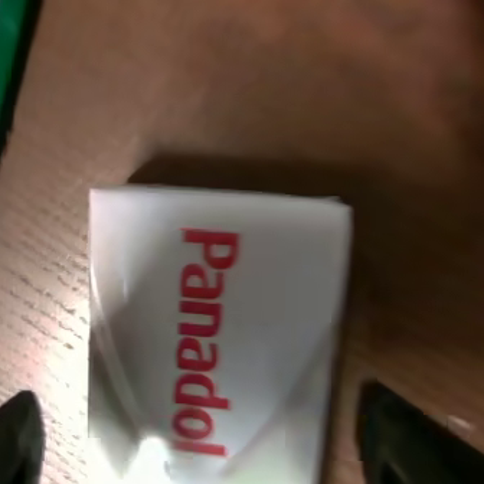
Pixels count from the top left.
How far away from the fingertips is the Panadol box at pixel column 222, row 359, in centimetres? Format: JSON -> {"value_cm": 1.8}
